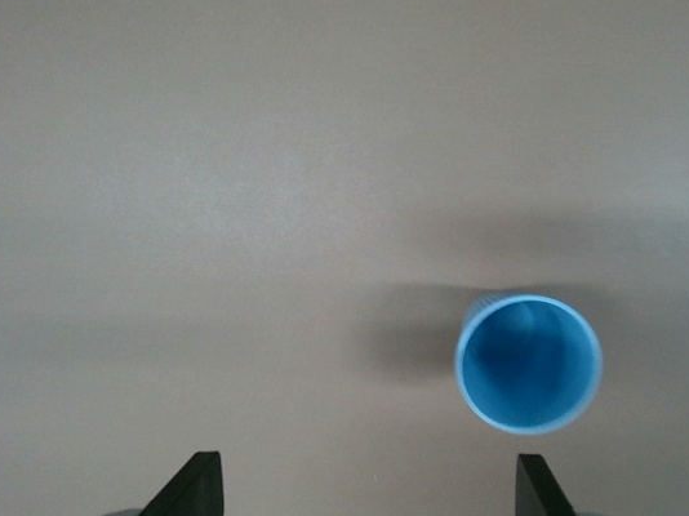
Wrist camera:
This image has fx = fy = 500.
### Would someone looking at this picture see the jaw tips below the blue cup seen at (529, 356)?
yes

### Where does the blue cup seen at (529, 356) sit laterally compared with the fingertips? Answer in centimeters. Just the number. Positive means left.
-10.6

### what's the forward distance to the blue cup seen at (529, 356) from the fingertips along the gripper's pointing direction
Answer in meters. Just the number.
0.209

